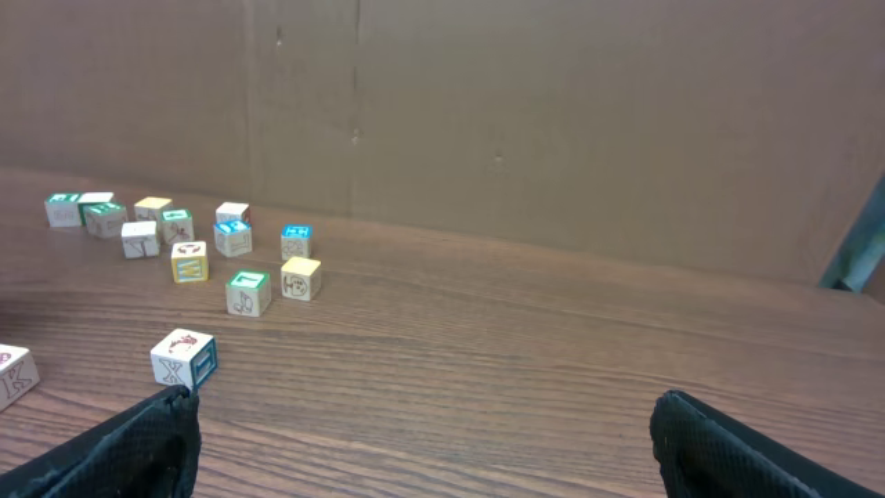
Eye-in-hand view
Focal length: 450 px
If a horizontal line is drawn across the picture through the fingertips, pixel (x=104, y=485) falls below it.
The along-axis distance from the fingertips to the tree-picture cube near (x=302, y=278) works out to 30.9 centimetres.
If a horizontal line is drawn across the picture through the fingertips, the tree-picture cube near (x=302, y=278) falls above it.
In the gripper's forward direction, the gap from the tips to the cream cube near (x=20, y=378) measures 16.1 centimetres.
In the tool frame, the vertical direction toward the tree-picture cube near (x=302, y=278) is down.
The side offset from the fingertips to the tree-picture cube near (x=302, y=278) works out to 13.4 centimetres left.
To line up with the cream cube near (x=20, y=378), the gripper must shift left.
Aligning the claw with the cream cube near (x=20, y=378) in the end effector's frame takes 28.1 centimetres left and 13.3 centimetres down.
